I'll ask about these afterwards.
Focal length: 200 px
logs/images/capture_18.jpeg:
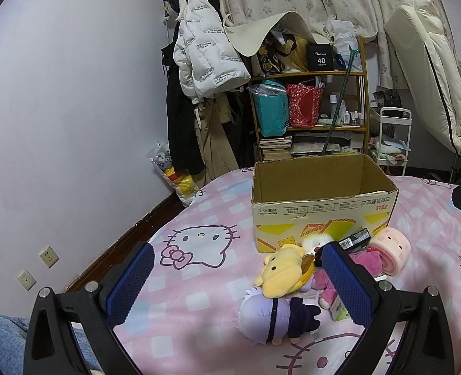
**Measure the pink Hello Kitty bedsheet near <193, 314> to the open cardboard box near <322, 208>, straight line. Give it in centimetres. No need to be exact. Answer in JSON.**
{"value_cm": 25}

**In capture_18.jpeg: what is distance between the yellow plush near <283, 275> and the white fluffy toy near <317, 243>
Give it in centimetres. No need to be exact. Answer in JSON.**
{"value_cm": 9}

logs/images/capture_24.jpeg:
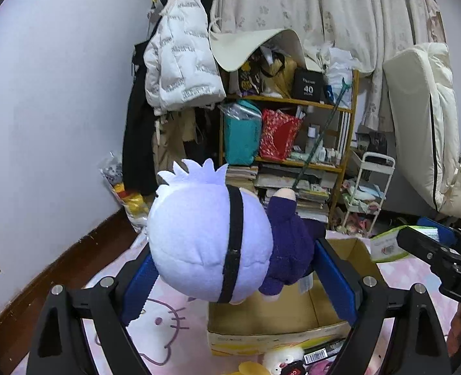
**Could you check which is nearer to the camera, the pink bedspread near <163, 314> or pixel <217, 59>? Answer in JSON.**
{"value": "pink bedspread near <163, 314>"}

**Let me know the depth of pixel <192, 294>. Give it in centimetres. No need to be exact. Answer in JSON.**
{"value_cm": 9}

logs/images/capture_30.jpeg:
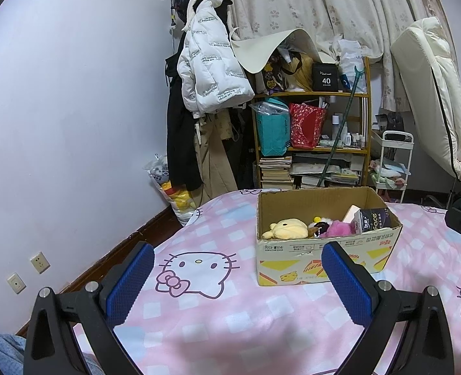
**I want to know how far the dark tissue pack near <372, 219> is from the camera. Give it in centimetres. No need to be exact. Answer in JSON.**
{"value_cm": 25}

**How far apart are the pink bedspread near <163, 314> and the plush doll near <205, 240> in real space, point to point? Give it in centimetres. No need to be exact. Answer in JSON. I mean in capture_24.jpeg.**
{"value_cm": 28}

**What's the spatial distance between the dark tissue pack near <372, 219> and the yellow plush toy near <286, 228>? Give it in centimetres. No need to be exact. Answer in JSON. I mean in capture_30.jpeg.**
{"value_cm": 14}

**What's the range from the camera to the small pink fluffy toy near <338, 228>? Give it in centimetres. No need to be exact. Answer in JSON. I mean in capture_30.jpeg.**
{"value_cm": 30}

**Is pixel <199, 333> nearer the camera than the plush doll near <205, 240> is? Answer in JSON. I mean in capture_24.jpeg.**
{"value": false}

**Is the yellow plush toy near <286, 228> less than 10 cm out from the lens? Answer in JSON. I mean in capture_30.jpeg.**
{"value": false}

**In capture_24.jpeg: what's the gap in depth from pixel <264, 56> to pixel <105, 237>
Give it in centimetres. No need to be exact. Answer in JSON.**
{"value_cm": 23}

